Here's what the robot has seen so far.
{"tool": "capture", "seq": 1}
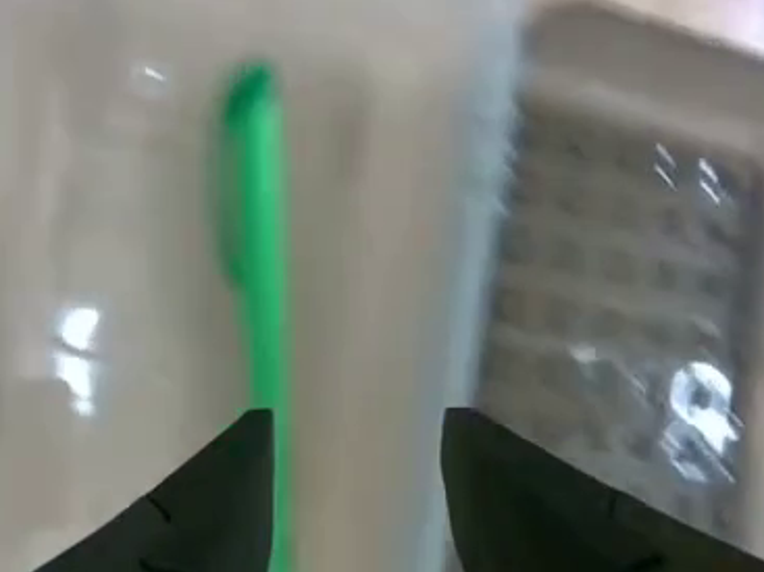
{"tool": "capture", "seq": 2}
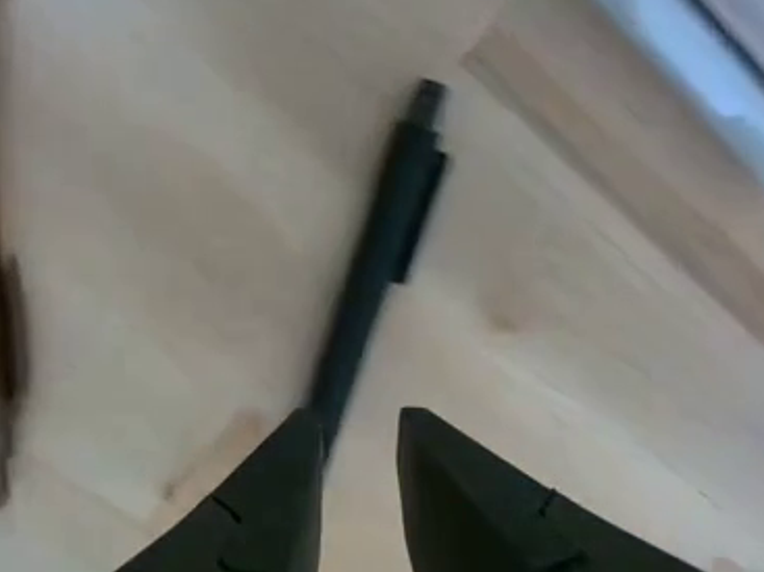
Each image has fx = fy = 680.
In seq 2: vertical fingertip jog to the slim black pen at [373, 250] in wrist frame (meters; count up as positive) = 0.021
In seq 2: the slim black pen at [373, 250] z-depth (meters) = 0.147
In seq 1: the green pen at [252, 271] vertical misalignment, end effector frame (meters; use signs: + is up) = 0.012
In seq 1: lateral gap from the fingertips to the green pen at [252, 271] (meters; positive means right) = -0.024
